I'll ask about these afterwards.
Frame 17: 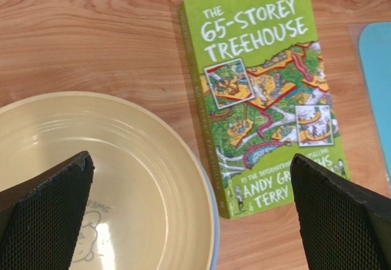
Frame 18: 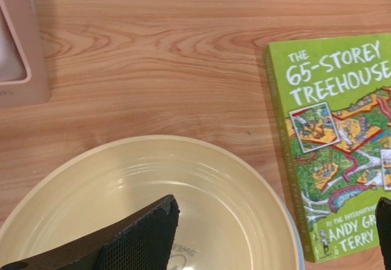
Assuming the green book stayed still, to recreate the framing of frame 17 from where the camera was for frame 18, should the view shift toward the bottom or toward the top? toward the bottom
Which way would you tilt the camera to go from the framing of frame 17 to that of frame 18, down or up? up
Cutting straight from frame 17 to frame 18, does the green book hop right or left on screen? right
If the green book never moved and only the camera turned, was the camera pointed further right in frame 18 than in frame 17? no
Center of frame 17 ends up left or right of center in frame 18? right
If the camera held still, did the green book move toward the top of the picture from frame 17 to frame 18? no
